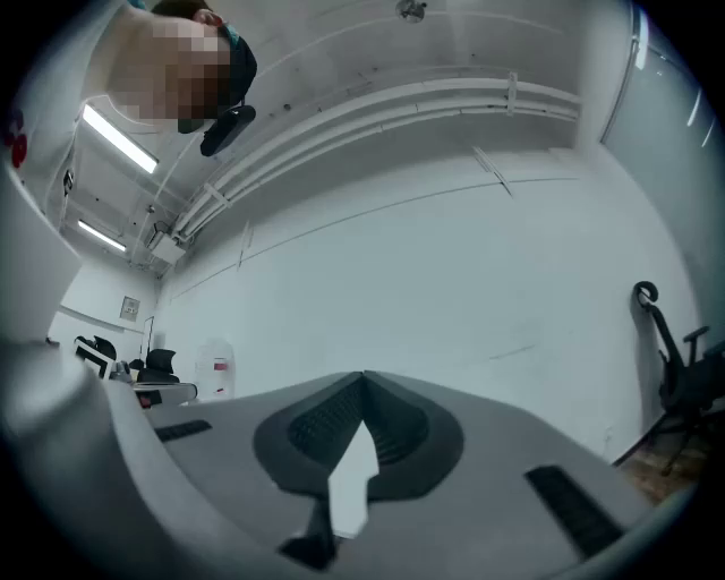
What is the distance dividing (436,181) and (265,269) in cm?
152.4

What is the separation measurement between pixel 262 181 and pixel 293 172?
0.680 metres

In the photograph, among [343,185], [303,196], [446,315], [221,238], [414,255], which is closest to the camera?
[446,315]

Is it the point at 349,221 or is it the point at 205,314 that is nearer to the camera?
the point at 349,221

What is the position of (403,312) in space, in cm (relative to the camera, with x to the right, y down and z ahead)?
(21.6, 12.6, 86.2)

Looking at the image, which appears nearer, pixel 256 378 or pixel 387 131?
pixel 256 378

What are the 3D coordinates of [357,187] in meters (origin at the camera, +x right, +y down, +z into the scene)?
(-0.040, -0.889, 1.385)

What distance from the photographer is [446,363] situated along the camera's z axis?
0.712 m

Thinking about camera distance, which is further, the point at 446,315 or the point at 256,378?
the point at 256,378

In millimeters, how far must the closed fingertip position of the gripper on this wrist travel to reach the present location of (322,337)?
912

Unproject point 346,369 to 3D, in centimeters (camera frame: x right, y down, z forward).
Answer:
(-8.4, 43.5, 85.2)

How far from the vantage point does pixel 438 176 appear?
3.820 feet

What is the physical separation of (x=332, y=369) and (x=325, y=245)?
827 millimetres

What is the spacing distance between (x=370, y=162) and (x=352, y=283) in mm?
1293

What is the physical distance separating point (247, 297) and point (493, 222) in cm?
189.5

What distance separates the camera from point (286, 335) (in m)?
1.043

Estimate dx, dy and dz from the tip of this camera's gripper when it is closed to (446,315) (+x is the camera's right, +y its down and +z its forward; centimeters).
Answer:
(42.6, 8.4, 67.9)

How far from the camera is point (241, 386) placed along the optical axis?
1.026m

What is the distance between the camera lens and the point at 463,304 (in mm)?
776

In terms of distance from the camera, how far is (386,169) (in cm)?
135.8

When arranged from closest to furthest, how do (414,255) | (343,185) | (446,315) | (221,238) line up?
(446,315), (414,255), (343,185), (221,238)

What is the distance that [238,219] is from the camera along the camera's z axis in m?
1.944

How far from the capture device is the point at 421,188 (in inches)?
43.38

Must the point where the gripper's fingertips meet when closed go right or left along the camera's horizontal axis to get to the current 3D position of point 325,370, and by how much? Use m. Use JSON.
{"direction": "left", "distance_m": 0.194}

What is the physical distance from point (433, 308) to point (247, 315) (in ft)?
4.454

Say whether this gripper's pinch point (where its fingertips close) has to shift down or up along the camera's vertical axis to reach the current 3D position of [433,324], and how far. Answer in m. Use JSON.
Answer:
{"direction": "down", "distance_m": 0.128}

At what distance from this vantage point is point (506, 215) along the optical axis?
2.742 feet
